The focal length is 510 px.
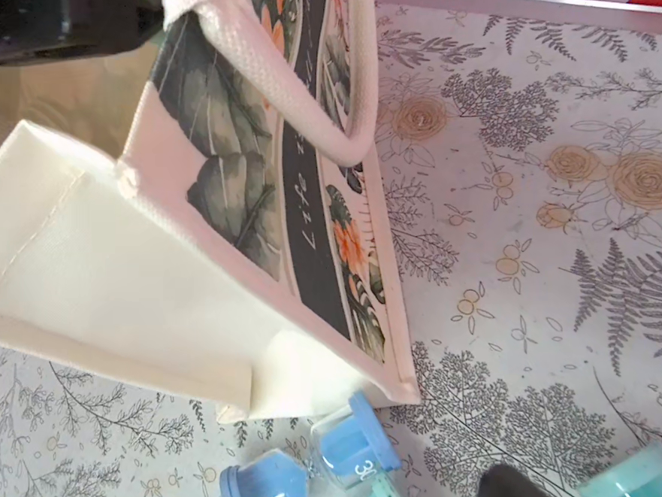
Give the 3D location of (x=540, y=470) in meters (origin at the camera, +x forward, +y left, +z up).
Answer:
(0.314, -0.109, -0.111)

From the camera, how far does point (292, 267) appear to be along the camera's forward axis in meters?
0.20

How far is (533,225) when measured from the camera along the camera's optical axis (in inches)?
14.56

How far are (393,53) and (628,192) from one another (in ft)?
0.66

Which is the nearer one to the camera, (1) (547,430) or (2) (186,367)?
(2) (186,367)

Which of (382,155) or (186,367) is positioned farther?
(382,155)

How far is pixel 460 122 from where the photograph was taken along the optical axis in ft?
1.36

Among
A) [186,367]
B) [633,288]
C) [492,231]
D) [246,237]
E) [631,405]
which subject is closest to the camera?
[246,237]

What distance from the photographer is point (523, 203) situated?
0.38 metres

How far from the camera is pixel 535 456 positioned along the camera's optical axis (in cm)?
31.7

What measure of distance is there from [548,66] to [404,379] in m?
0.25

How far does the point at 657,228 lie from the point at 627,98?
94mm

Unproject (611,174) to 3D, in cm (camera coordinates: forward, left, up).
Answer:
(37.5, -17.7, 4.7)

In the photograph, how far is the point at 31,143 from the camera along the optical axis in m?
0.14

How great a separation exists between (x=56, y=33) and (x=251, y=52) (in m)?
0.06

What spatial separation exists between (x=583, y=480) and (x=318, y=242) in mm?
191

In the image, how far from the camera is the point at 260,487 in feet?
0.98

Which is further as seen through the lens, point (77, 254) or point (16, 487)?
point (16, 487)

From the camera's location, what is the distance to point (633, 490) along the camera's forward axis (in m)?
0.27

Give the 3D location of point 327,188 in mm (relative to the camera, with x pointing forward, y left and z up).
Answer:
(282, 4, 32)

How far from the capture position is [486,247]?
370 mm

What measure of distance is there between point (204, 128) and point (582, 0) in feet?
1.36

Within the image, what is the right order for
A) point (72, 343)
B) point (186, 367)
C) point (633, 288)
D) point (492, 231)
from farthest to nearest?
point (492, 231)
point (633, 288)
point (186, 367)
point (72, 343)
